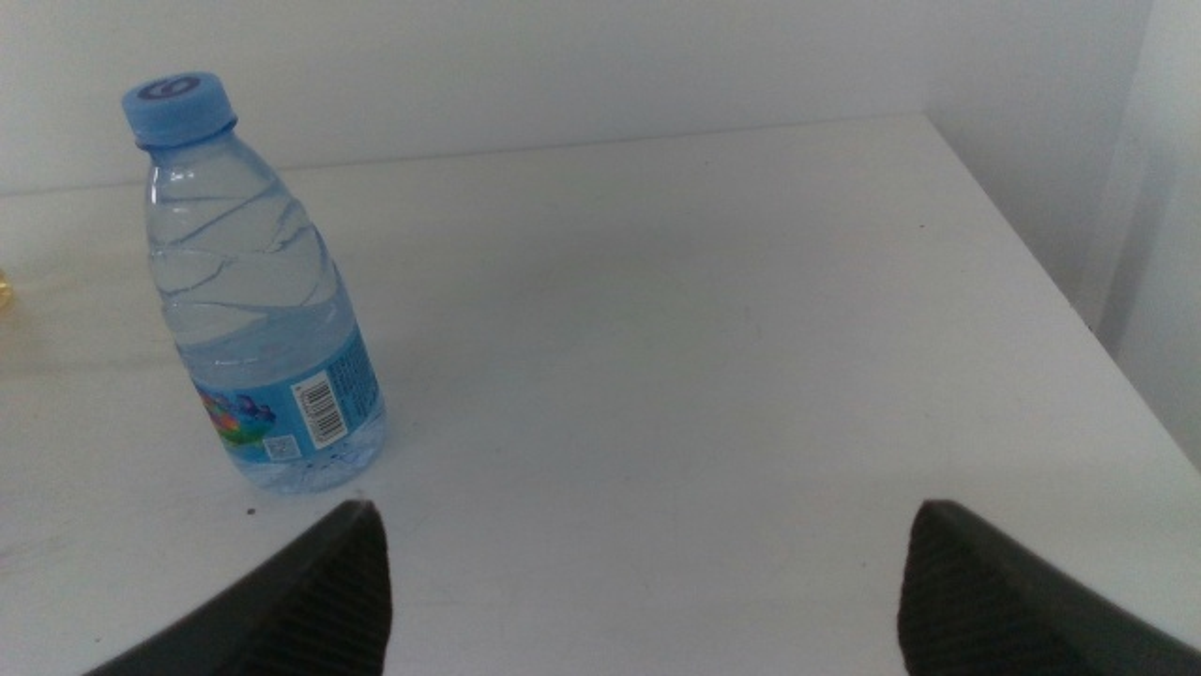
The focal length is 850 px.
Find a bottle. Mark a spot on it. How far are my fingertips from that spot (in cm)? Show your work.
Where the fingertips would meet: pixel (648, 563), depth ≈ 11.9 cm
Bottle: pixel (244, 271), depth ≈ 29.8 cm
Ahead = object depth - fingertip depth = 29.8 - 11.9 = 17.9 cm
Right of the fingertips ≈ -13.1 cm
Down from the fingertips ≈ -5.5 cm
Distance = sqrt(ahead^2 + right^2 + down^2) = sqrt(17.9^2 + (-13.1)^2 + (-5.5)^2) = 22.9 cm
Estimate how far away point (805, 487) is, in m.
0.330
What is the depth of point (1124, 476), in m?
0.318
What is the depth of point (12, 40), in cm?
57.9
